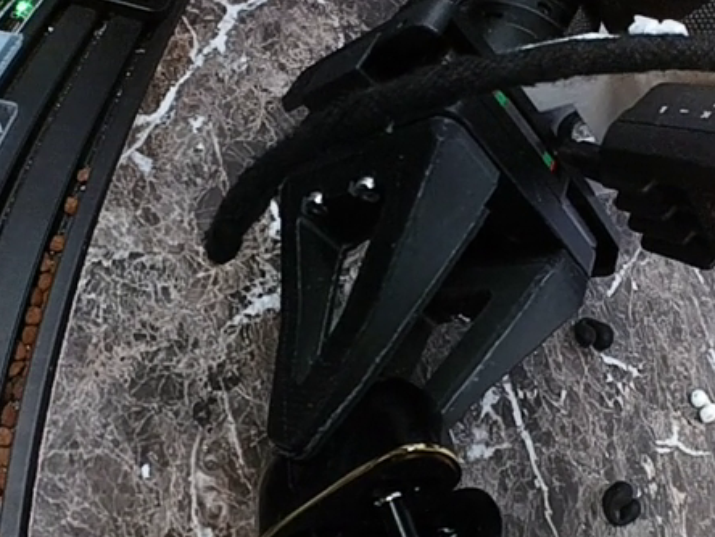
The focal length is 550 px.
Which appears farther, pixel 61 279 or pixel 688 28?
pixel 61 279

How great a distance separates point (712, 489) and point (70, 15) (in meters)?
0.528

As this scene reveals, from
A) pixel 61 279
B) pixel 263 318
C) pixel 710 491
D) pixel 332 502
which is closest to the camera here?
pixel 332 502

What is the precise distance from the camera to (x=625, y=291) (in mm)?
373

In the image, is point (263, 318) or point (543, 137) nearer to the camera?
point (543, 137)

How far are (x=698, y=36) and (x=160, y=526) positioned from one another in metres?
0.212

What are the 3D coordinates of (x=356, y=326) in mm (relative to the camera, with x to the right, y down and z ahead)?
(0, 12, 116)

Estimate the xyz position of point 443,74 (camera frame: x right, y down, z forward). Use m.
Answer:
(0.015, -0.035, 0.094)

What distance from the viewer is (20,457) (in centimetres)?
16.8

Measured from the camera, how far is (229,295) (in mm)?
239

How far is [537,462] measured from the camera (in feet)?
0.864

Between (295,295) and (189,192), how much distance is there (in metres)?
0.140

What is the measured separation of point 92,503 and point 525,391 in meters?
0.220

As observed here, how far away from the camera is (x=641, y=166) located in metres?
0.096

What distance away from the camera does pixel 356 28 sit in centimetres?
38.9

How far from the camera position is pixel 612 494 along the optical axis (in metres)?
0.264

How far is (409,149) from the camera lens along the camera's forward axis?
0.120 m

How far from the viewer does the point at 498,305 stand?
138 millimetres

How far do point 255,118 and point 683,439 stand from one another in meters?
0.349

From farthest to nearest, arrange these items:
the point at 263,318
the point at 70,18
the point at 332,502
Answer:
the point at 70,18
the point at 263,318
the point at 332,502

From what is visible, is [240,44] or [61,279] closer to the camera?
[61,279]

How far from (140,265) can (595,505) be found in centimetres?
26.3

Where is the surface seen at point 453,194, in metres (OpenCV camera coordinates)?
(0.020, -0.016, 0.117)
